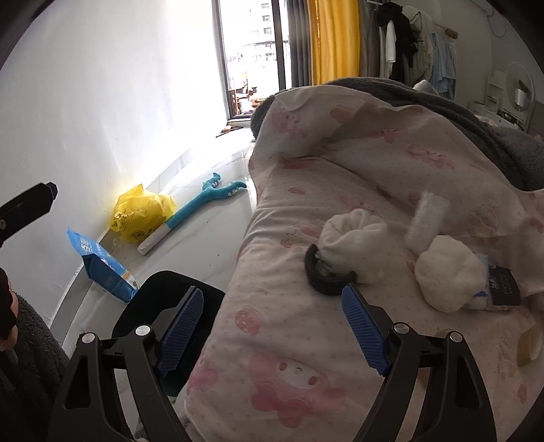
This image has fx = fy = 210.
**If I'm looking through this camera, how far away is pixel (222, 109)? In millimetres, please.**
2020 mm

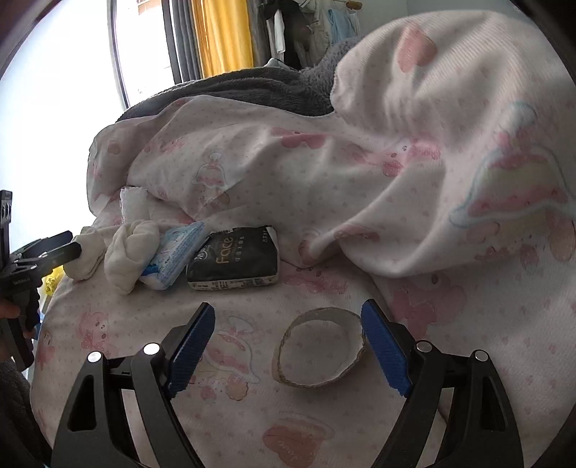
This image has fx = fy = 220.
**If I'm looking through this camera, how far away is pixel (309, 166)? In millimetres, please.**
159 mm

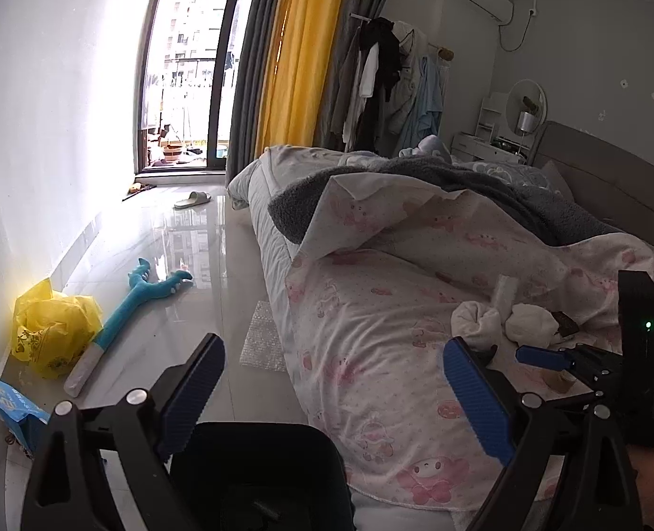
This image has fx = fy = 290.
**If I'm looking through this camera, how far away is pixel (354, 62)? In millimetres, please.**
1562 mm

